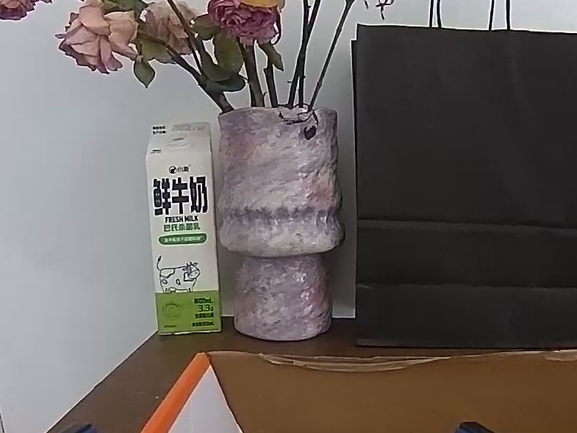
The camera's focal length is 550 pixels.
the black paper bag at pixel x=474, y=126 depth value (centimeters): 50.6
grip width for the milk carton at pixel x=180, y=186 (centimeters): 7.0
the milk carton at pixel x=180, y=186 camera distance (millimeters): 581
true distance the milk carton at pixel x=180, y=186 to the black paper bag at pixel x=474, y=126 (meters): 0.314
